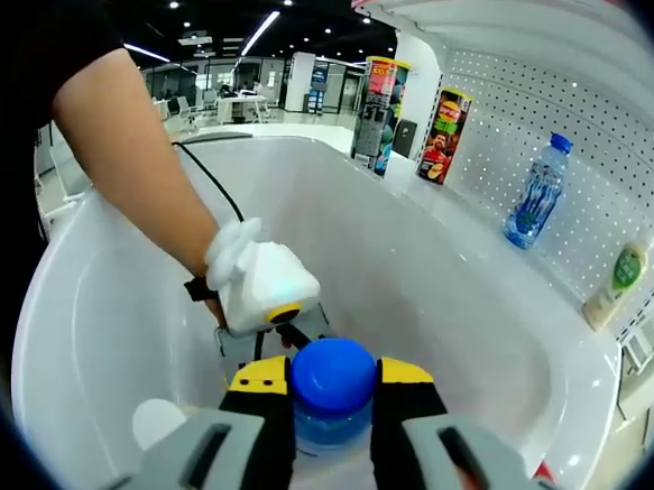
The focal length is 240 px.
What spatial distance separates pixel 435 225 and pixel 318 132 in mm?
1477

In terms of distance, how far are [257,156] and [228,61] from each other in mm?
7612

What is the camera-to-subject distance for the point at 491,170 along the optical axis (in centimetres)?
41.2

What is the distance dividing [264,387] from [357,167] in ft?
0.757

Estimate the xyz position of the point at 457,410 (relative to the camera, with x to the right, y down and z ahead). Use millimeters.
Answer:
(92, 120, 119)

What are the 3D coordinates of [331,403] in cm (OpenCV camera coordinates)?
(0.1, 6.3, 7.9)

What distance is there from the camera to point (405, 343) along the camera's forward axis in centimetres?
18.6

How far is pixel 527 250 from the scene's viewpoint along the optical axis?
1.000 feet

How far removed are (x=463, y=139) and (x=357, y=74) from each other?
6742 millimetres

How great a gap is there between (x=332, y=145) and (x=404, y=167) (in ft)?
2.604

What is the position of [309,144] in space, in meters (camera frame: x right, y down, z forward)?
(-0.027, -0.146, 0.320)

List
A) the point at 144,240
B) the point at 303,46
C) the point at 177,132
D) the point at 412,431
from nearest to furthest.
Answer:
the point at 412,431 → the point at 144,240 → the point at 177,132 → the point at 303,46

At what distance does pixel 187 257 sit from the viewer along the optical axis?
18.5 cm

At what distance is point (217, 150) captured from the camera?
0.925ft

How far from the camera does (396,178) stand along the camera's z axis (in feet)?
1.419

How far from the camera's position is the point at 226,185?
31.5 cm

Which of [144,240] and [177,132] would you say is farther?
[177,132]

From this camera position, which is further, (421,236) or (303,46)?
(303,46)

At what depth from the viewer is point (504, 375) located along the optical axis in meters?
0.098

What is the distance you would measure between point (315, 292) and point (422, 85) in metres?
3.246

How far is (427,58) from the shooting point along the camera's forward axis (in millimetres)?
2093

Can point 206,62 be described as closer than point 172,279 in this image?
No

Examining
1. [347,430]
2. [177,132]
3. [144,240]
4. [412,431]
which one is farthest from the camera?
[177,132]
